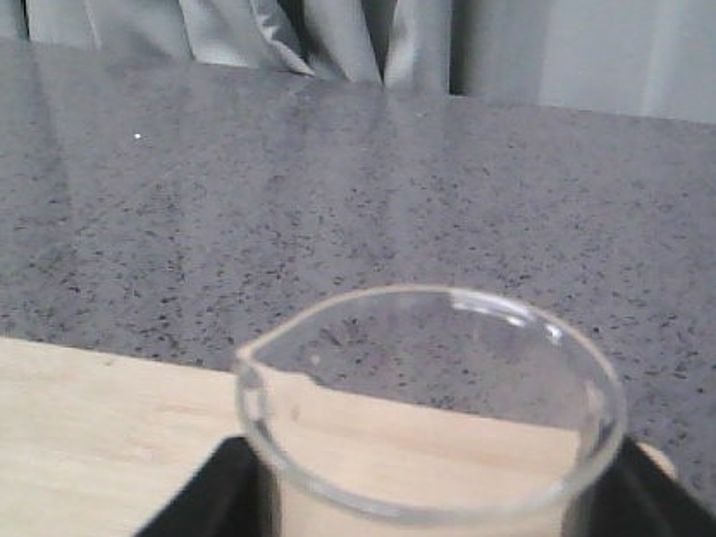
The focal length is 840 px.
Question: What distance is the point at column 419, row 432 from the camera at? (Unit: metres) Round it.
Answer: 0.13 m.

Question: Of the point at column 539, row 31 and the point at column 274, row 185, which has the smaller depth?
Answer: The point at column 274, row 185.

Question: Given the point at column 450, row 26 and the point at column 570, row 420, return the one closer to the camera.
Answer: The point at column 570, row 420.

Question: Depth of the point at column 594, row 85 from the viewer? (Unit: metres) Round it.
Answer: 0.49 m.

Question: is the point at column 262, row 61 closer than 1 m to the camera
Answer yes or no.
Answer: Yes.

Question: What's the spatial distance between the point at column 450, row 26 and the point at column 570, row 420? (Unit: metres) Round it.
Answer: 0.40 m.

